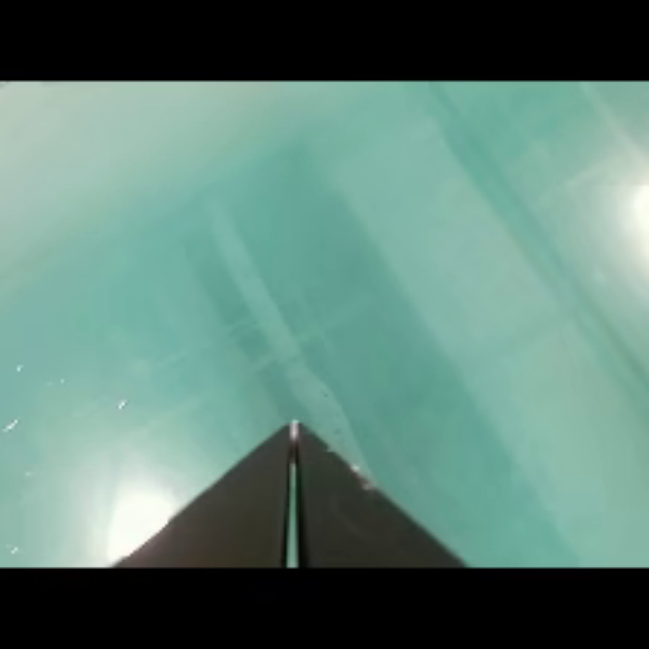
[request] Tell me the distance from the viewpoint to point 462,204. (in cm)
[reply] The depth is 52.3 centimetres.
[request] What is the distance between the camera and point 227,450, in cm?
[reply] Point 227,450 sits about 47.2 centimetres away.
[request] So how far is point 241,375 from point 462,204, in cm?
[reply] I'd say 20.9 centimetres.
[request] Can you tell how far point 615,505 is from the camera, in cm?
[reply] Estimated at 45.9 centimetres.
